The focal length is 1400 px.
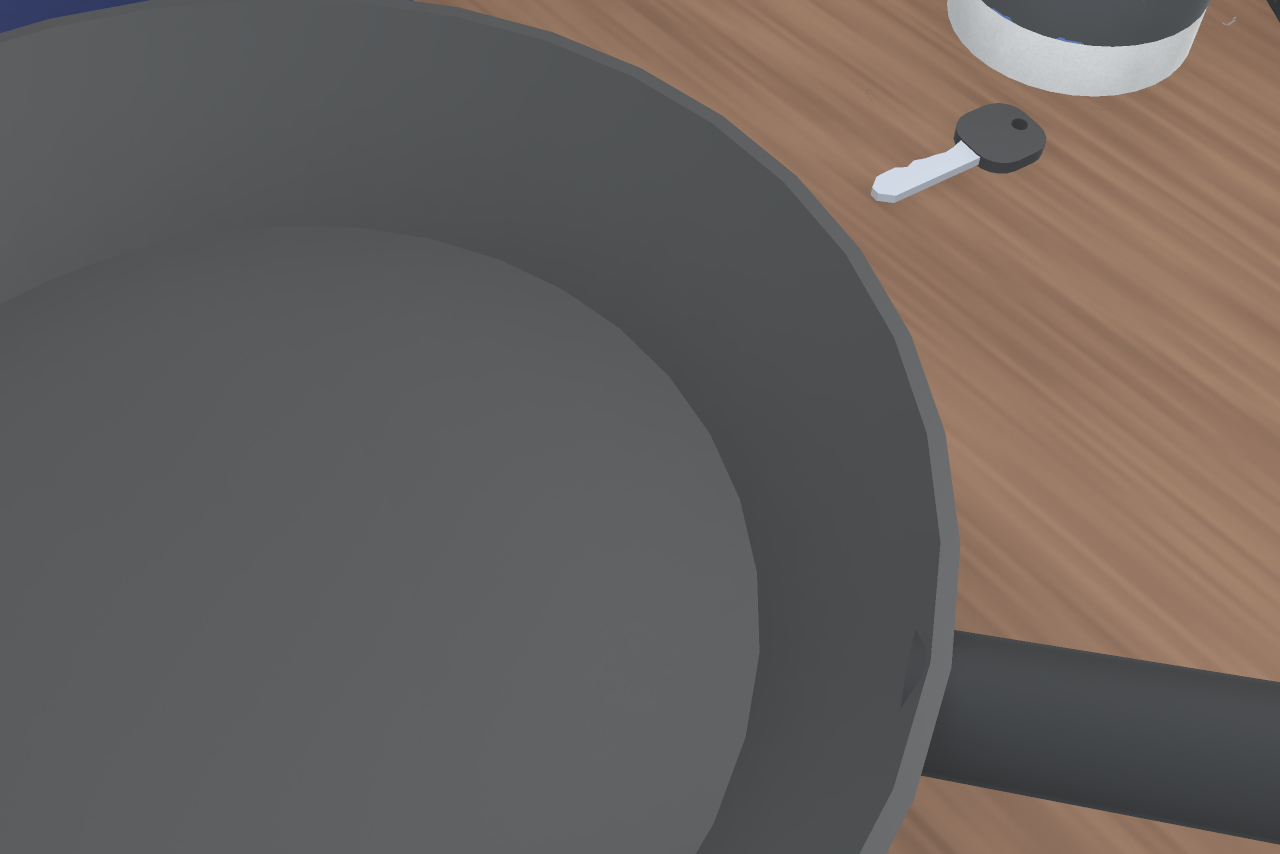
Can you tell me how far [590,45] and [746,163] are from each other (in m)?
0.104

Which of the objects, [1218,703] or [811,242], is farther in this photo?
[811,242]

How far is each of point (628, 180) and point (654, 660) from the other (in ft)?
0.319

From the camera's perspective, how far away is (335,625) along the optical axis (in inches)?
9.78

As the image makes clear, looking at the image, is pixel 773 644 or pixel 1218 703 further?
pixel 773 644

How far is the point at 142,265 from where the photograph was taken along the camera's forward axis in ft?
0.981

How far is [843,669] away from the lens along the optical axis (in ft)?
0.721

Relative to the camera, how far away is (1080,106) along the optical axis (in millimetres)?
340

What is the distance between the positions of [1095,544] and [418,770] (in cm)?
13.2

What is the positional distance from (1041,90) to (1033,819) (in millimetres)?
187

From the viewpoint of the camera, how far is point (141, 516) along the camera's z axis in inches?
10.29

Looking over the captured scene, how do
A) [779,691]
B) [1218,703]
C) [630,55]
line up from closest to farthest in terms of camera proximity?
[1218,703] → [779,691] → [630,55]

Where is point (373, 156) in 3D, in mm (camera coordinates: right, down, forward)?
(-57, -58, 300)

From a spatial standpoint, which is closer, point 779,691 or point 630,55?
point 779,691

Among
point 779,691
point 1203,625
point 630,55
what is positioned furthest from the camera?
point 630,55

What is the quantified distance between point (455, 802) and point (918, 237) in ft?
0.532

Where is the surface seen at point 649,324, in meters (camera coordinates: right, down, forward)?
(0.002, -0.021, 0.285)

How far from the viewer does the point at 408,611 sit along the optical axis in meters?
0.250

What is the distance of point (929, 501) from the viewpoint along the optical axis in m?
0.218

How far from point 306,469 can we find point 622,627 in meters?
0.069

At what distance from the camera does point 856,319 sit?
0.244 m

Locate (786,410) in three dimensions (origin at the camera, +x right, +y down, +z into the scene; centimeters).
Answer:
(2.7, -0.3, 25.7)

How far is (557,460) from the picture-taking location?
27.0 cm
